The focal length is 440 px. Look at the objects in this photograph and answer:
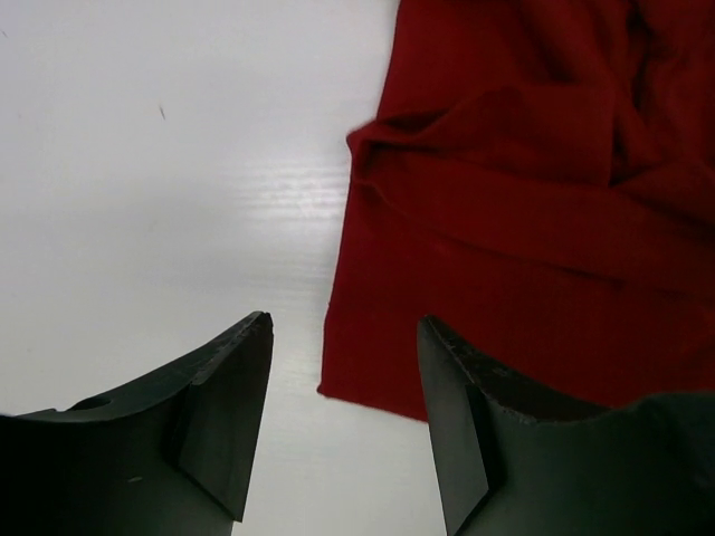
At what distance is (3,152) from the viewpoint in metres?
0.264

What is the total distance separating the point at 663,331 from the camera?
0.206 metres

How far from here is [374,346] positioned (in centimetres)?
23.3

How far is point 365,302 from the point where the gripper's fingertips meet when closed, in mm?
81

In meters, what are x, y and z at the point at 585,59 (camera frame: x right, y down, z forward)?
(0.096, -0.091, 0.184)

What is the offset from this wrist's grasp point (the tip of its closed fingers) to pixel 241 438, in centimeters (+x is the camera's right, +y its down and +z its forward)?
(-2.6, 2.8, -3.3)

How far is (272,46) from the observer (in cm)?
22.8

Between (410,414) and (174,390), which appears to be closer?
(174,390)

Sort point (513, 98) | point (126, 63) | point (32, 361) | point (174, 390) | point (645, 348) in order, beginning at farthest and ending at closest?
point (32, 361)
point (126, 63)
point (645, 348)
point (513, 98)
point (174, 390)

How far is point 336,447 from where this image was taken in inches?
10.04

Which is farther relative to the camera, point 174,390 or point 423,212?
point 423,212

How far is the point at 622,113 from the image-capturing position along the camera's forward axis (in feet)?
0.605

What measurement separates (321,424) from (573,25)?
23.6cm

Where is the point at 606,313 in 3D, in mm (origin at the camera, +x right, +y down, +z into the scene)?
(118, 19, 209)

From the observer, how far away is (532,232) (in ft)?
0.664

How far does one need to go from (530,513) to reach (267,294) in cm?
20.4

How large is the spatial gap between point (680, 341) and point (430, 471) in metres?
0.144

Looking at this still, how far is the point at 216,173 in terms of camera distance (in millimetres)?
243

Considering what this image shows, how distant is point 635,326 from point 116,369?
29.4 centimetres

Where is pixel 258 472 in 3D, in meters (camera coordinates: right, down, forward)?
(-0.063, 0.122, 0.266)

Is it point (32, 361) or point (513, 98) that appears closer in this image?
point (513, 98)

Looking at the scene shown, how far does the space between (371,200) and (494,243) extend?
6.4 cm

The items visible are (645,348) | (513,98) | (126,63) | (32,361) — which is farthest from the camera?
(32,361)

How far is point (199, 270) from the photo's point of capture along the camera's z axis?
0.253m

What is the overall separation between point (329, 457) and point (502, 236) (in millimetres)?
160

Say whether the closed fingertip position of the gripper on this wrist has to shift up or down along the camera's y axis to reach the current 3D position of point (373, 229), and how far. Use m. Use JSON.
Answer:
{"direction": "up", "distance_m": 0.039}

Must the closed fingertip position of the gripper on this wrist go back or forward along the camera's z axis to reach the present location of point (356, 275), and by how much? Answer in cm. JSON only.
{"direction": "forward", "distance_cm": 7.9}
